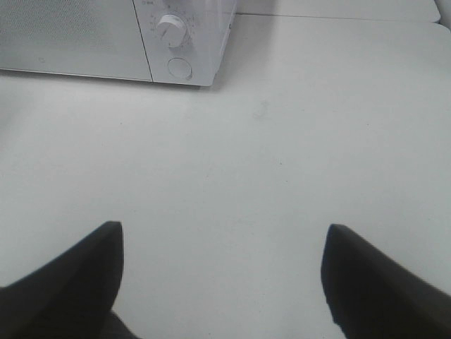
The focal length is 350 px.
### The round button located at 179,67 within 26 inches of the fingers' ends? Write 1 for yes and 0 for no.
1

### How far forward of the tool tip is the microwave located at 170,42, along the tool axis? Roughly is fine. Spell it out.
fifteen inches

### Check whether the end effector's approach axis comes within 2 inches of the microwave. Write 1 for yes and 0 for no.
0

